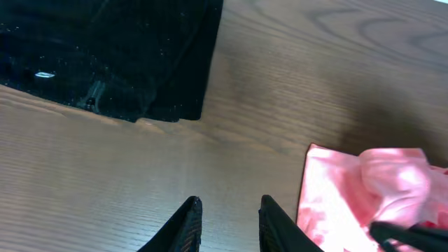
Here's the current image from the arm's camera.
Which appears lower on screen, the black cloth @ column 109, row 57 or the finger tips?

The finger tips

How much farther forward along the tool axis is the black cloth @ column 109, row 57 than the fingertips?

22.4 centimeters

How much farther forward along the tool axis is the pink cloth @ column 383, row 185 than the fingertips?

10.8 centimeters

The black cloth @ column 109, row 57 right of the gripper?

No

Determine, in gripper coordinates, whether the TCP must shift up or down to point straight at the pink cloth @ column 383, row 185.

Down

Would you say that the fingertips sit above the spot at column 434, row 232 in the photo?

Yes

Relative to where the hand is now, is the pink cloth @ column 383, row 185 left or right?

Right

